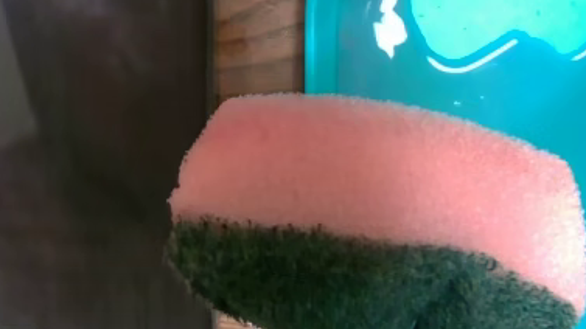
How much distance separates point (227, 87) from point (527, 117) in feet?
0.454

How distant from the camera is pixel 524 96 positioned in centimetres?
22.3

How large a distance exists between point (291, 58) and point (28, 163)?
13.3 cm

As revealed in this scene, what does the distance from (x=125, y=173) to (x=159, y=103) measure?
39 mm

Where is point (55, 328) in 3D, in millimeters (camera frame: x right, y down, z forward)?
(-126, 88, 279)

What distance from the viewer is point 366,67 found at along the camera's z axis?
8.92 inches

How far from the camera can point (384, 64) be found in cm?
22.5

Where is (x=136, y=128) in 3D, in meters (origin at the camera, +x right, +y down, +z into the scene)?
(-0.071, -0.016, 0.243)

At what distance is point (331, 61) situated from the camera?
0.226m

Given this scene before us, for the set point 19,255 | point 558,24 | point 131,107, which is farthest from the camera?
point 19,255

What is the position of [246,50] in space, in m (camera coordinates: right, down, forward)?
(-0.020, -0.050, 0.231)

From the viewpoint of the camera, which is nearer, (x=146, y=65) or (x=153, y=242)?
(x=146, y=65)

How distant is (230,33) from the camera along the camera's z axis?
9.03 inches

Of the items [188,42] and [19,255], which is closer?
[188,42]

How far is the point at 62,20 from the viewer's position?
232mm

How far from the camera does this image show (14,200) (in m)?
0.259

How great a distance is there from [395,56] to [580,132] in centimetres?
9.5

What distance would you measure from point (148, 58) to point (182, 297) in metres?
0.120

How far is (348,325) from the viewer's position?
6.5 cm

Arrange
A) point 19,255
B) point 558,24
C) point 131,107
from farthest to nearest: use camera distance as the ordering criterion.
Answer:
point 19,255, point 131,107, point 558,24

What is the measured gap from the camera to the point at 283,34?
8.96 inches

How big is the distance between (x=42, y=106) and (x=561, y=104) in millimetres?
236

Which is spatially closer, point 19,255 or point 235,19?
point 235,19
